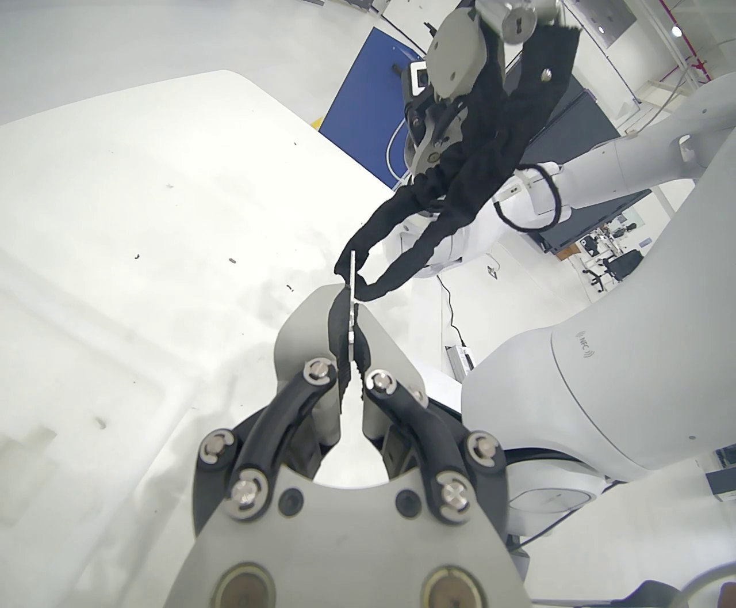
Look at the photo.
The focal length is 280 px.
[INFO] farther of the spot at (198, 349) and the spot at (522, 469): The spot at (522, 469).
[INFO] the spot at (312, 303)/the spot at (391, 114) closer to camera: The spot at (312, 303).
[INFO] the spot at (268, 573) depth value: 48 mm.
